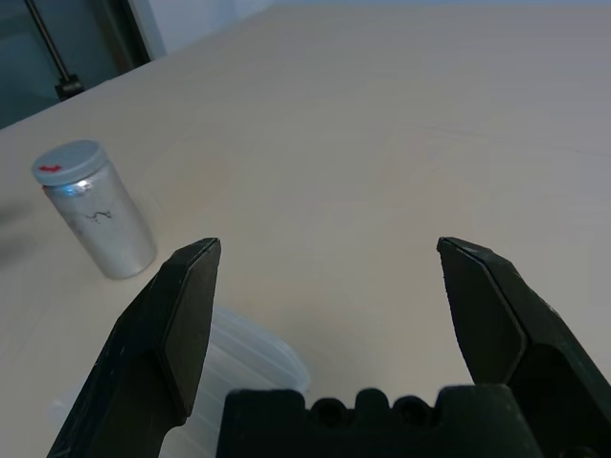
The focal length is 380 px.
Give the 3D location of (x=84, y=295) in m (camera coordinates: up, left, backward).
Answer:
(-0.057, 0.188, -0.315)

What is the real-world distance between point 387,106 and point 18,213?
472 millimetres

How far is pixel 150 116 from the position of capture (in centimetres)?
59.8

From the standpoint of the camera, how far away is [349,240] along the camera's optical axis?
322 mm

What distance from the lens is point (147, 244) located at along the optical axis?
33.3 cm

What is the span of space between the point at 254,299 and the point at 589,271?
244 millimetres

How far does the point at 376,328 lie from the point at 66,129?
60.6cm

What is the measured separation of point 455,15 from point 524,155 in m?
0.56

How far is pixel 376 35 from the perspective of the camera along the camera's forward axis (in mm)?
758

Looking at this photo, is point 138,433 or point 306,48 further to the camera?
point 306,48

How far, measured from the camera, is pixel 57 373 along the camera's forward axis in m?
0.26

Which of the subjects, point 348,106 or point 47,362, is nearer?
point 47,362

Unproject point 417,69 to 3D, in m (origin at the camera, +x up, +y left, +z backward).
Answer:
(0.251, -0.175, -0.591)

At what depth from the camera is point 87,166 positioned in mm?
268

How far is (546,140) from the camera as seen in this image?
0.39m

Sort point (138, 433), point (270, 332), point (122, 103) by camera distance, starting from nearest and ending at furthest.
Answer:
point (138, 433)
point (270, 332)
point (122, 103)

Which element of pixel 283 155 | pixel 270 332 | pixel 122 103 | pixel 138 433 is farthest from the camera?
pixel 122 103

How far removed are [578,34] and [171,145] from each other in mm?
656

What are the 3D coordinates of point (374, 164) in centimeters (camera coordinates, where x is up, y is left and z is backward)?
(6.9, -7.4, -40.3)

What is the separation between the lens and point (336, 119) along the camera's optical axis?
49.9cm

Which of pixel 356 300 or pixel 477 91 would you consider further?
pixel 477 91

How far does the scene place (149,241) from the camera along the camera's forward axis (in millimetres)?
336

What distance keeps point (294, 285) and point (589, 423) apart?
0.768 ft
